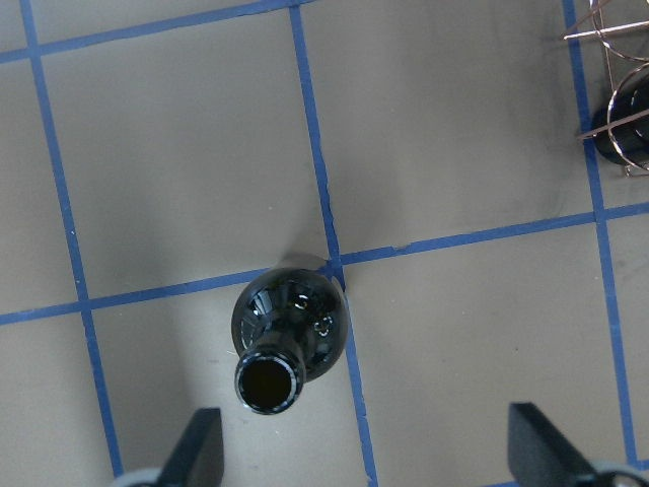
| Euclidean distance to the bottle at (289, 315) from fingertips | 10.8cm |
